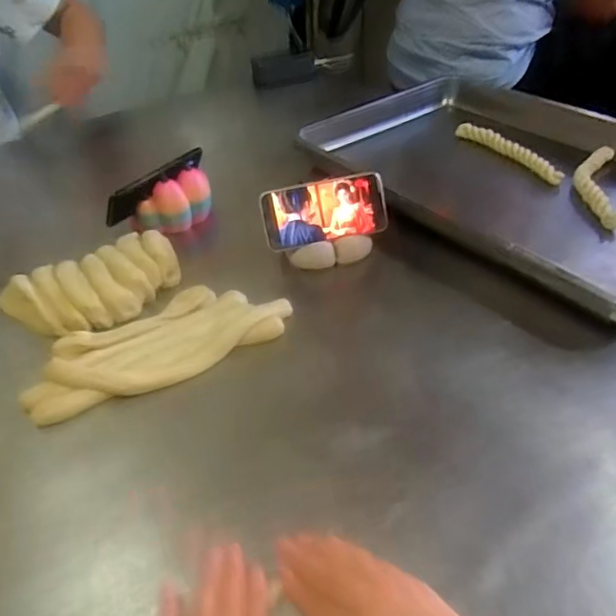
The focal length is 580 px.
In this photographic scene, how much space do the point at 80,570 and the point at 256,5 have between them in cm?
169.8

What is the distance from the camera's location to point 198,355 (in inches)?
23.54

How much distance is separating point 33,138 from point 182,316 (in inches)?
32.13

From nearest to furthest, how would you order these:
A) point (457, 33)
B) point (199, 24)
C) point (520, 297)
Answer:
point (520, 297)
point (457, 33)
point (199, 24)

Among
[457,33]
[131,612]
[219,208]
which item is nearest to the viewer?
[131,612]

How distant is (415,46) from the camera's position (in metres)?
1.382

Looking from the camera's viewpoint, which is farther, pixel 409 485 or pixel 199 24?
pixel 199 24

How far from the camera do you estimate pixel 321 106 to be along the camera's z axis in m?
1.247

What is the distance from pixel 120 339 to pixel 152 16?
4.288ft

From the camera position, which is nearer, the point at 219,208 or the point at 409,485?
the point at 409,485

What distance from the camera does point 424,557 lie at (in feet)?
1.403

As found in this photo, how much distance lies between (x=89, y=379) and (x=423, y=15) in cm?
118.7

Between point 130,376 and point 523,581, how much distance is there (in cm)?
39.1

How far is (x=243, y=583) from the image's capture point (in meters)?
0.400

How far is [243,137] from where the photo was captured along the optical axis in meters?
1.068

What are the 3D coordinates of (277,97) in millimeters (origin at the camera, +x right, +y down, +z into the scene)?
(-65, -453, 1239)

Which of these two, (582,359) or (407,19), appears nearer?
(582,359)

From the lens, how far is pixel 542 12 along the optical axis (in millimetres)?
1301

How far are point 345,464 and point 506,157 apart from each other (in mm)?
618

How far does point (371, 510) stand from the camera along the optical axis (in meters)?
0.459

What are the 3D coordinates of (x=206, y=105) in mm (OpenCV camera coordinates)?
(-221, -441, 1252)

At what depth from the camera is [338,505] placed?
462 millimetres

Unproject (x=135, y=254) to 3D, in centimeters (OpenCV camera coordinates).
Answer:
(-20.7, -6.5, 69.1)
